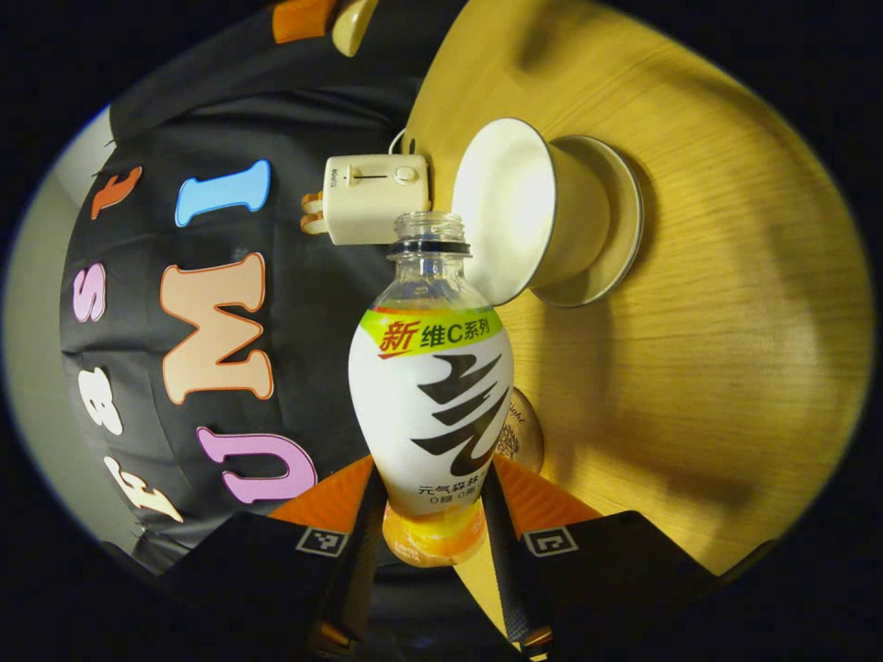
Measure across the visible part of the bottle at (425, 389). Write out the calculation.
Real span: about 5.1 cm
Edges: (350, 389), (510, 389)
Span in pixels = 510 - 350 = 160 px
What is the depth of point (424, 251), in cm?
9.1
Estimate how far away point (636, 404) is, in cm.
11.4
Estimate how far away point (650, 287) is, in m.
0.103
